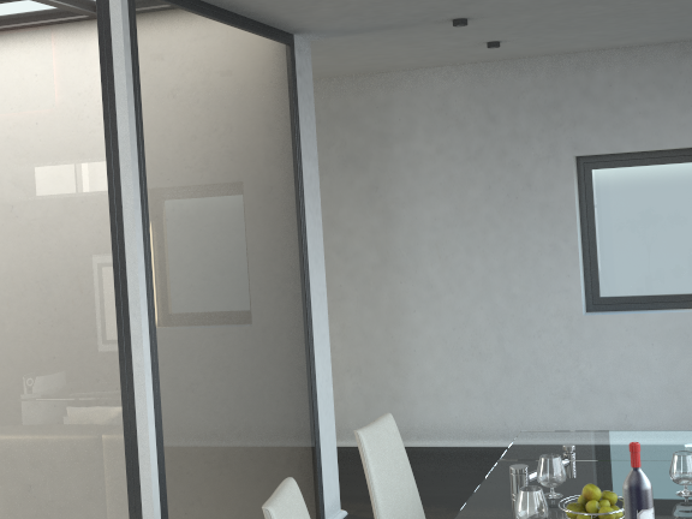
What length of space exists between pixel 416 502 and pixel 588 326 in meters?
3.66

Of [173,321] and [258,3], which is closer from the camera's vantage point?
[173,321]

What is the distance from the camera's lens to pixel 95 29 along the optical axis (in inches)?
162

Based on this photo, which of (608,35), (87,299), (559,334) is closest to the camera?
(87,299)

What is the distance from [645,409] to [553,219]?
56.1 inches

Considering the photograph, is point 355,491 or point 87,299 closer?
point 87,299

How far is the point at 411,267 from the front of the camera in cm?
767

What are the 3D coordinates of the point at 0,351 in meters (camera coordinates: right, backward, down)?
(-1.38, -4.35, 0.36)

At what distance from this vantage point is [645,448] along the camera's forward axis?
13.4 ft

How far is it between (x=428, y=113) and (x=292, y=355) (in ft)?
8.71

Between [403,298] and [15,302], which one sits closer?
[15,302]

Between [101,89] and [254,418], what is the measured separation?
1.77 meters

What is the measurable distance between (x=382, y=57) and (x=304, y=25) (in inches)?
54.8

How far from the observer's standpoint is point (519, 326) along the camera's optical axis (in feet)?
24.4

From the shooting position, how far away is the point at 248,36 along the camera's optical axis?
520 cm

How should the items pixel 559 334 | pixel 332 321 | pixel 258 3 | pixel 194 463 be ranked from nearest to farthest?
pixel 194 463, pixel 258 3, pixel 559 334, pixel 332 321

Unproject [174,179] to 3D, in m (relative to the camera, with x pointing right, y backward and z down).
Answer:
(-0.71, -4.44, -0.33)

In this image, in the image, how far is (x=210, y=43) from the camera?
481cm

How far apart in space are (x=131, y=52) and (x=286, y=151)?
1.58 m

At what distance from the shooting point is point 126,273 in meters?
4.14

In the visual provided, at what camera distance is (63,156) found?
4.21 metres

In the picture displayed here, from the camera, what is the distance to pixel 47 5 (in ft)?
13.7

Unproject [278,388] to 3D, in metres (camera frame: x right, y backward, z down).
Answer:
(-0.34, -5.37, 0.64)
